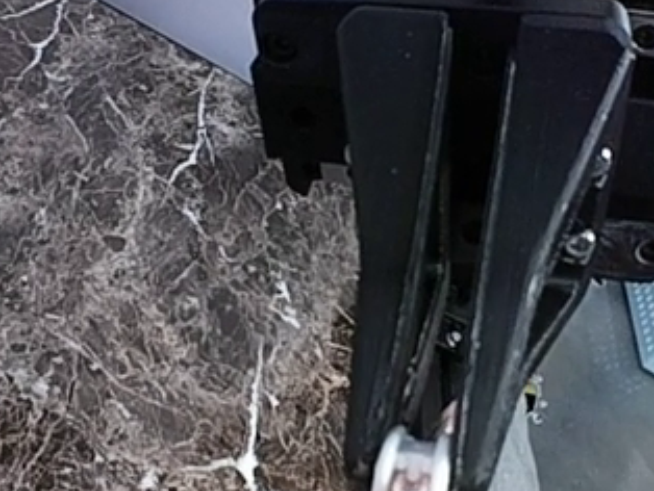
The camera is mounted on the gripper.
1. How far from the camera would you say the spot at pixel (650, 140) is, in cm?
13.7 cm.
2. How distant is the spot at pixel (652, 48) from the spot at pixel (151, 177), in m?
0.468 m.
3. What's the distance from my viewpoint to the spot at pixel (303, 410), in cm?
48.0 cm.
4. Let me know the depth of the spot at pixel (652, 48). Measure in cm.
13.0 cm.
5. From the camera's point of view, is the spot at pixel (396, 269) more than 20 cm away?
No.
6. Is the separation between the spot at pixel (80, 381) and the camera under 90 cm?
Yes.
